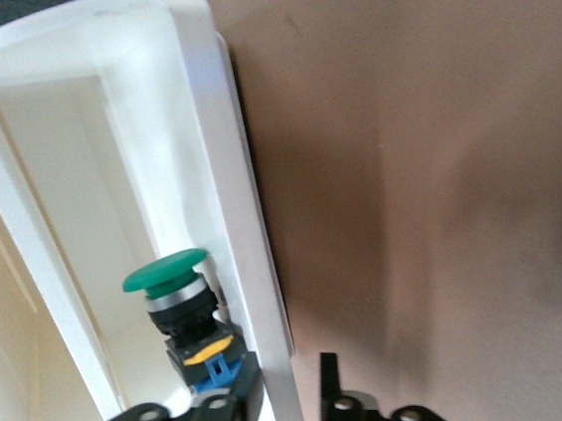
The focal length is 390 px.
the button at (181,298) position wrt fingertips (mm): left: 58, up: 31, forward: 37
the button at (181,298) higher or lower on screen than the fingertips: higher
